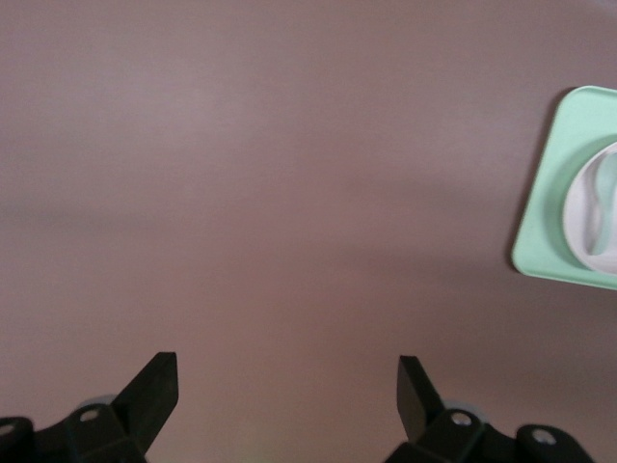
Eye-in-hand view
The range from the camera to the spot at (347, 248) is 0.546 meters.
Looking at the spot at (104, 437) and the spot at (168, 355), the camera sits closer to the spot at (104, 437).
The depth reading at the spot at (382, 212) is 0.535 meters.
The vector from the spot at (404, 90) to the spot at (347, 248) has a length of 0.230 meters.
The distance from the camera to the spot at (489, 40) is 0.486 meters.
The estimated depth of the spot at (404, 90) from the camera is 0.499 meters.
